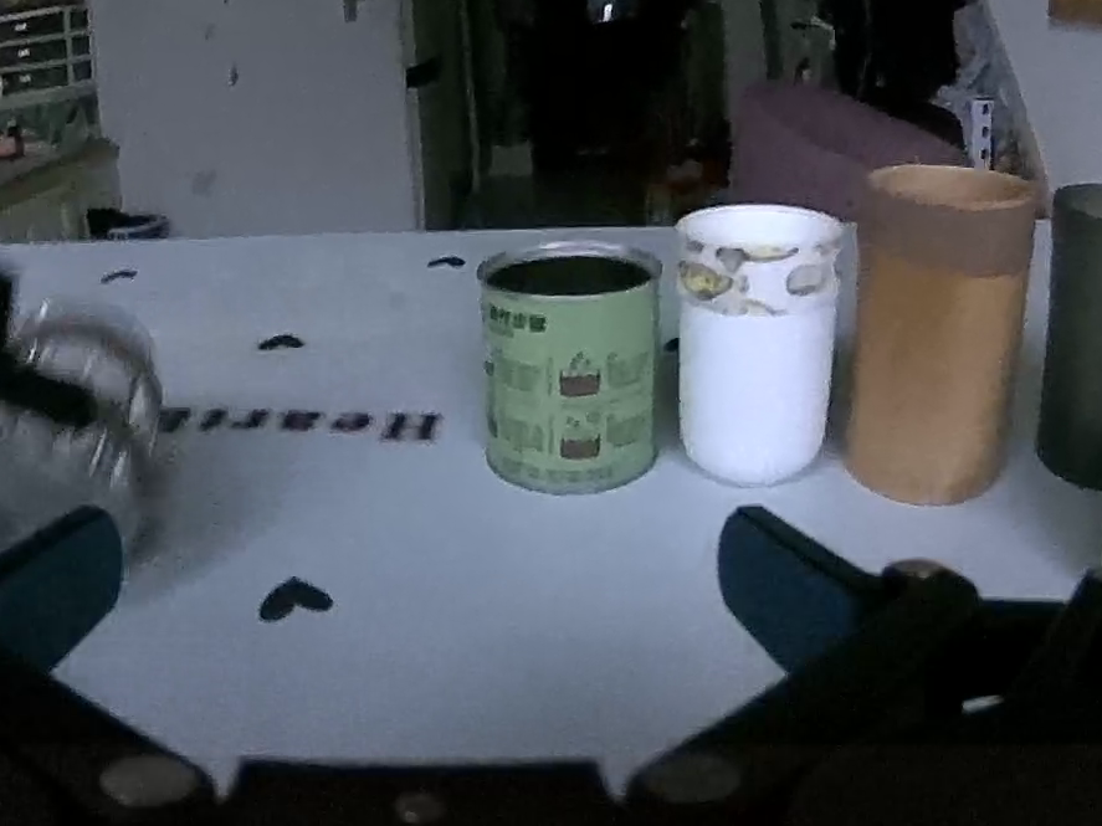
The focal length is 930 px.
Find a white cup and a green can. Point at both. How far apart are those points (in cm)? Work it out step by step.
White cup: at (757, 338), depth ≈ 30.6 cm
Green can: at (570, 369), depth ≈ 32.9 cm
Gap across the image ≈ 6.4 cm
Depth gap = 32.9 − 30.6 = 2.3 cm
Distance = √(gap across the image² + depth gap²) = √(6.4² + 2.3²) = 6.8 cm
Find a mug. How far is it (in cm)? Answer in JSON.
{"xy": [59, 442], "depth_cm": 24.1}
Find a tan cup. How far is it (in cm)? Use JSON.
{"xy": [943, 332], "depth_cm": 28.4}
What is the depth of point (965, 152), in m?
0.860
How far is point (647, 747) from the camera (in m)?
0.217
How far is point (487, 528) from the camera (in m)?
0.328
